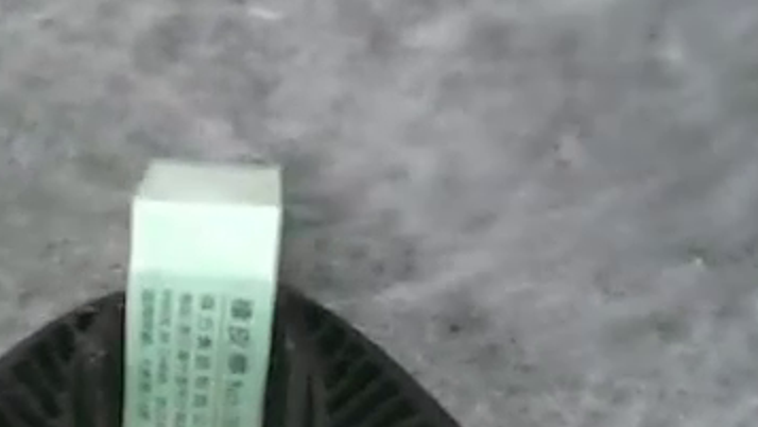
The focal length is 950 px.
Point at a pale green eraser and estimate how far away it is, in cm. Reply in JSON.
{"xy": [202, 300], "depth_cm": 10.8}
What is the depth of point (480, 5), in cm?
10.6
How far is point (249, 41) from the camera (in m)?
0.107
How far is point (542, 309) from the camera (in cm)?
11.8
